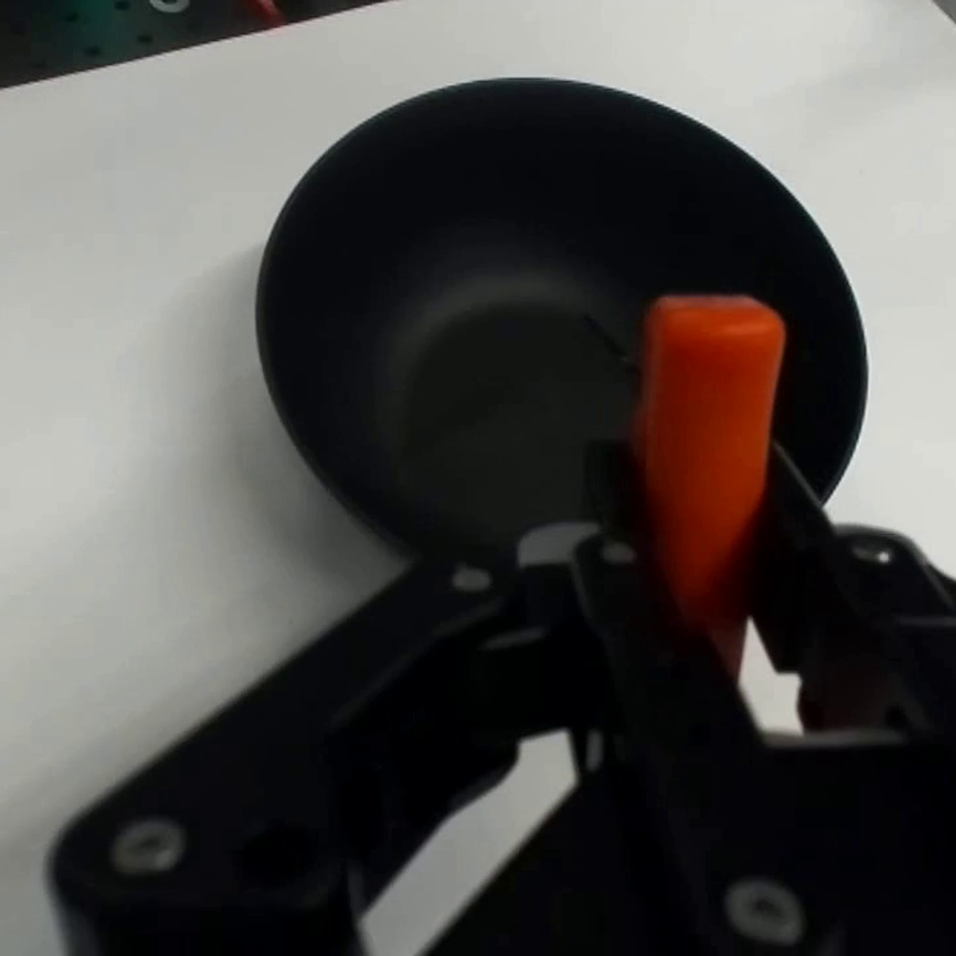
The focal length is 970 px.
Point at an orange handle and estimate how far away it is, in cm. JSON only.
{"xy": [712, 396], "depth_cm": 13.8}
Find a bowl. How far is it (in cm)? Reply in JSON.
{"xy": [479, 396], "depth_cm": 35.2}
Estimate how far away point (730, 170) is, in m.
0.345
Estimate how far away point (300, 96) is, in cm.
44.3
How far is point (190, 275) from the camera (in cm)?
37.7
